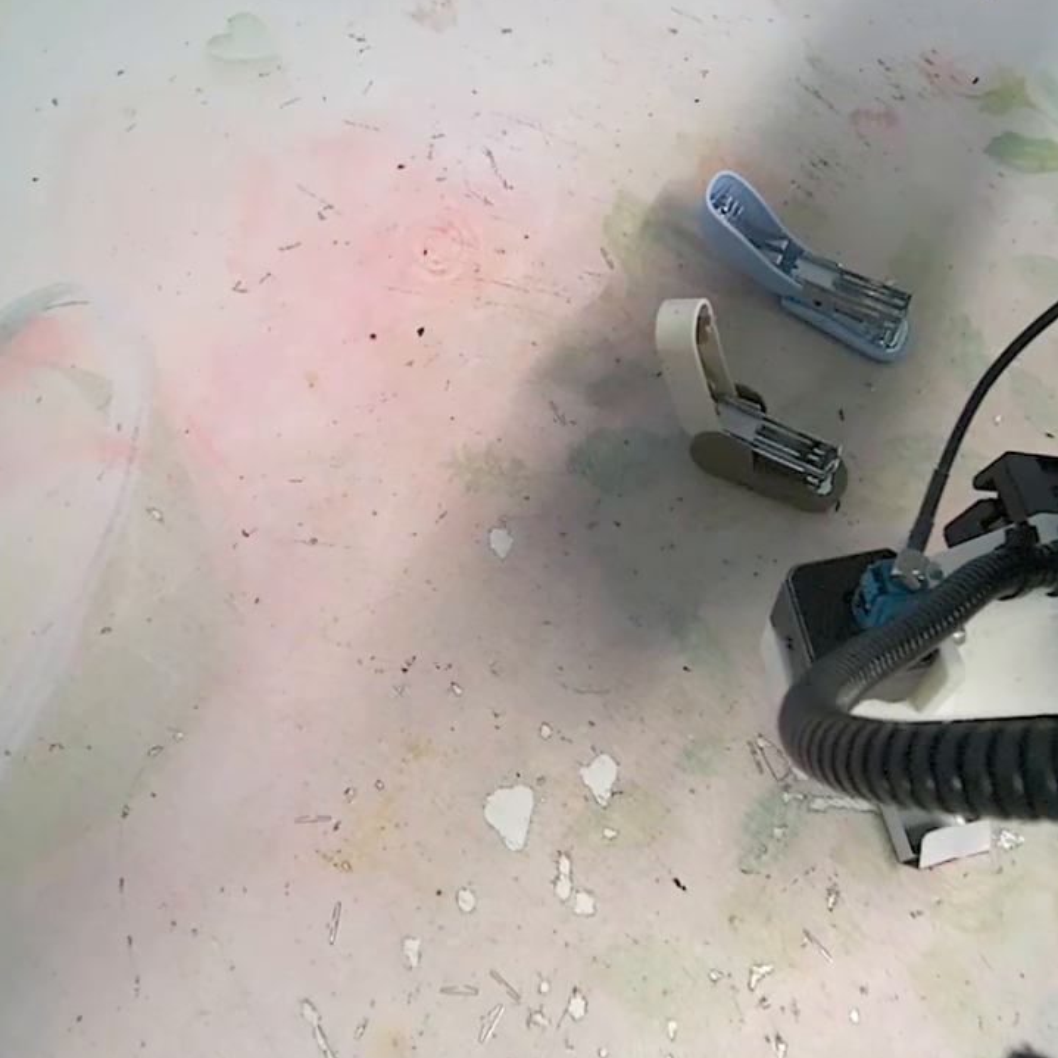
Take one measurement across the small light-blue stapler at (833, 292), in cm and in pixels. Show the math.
True size ≈ 11.1 cm
Edges: (702, 201), (907, 344)
Size in pixels = √((907 - 702)² + (344 - 201)²) = 250 px
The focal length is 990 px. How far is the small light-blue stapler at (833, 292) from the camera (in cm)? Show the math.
Depth = focal length × true size / size in pixels = 990 × 11.1 / 250 = 44.0 cm
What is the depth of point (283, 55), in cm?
50.1
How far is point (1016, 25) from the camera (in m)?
0.557
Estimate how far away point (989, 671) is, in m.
0.247
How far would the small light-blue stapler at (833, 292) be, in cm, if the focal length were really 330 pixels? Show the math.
Depth = focal length × true size / size in pixels = 330 × 11.1 / 250 = 14.7 cm
